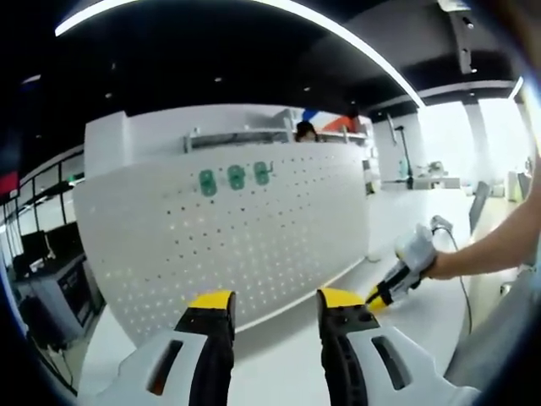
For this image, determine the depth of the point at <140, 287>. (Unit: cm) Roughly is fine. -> 23
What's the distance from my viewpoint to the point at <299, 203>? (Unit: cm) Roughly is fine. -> 38
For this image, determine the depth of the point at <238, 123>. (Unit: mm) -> 2787
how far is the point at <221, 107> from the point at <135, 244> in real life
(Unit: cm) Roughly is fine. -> 300
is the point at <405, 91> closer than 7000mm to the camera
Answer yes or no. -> Yes.
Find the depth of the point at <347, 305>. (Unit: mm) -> 76
